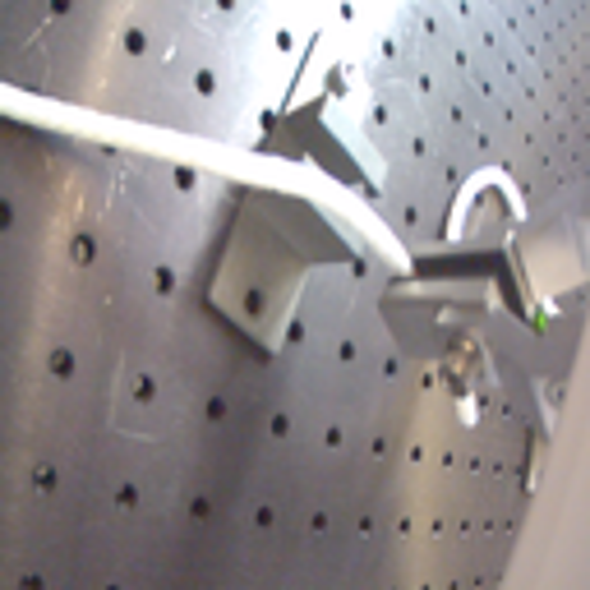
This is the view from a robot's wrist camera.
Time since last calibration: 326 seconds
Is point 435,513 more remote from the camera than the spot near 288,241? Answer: yes
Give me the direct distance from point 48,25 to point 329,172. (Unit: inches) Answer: roughly 3.7 in
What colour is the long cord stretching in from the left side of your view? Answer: The cord is white.
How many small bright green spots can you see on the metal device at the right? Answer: I can see one bright green spot.
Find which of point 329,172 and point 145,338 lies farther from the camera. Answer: point 329,172
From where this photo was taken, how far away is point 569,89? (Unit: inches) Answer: roughly 12.4 in
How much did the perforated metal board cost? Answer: I can't tell what the board cost from what I see.
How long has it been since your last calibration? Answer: 326 seconds.
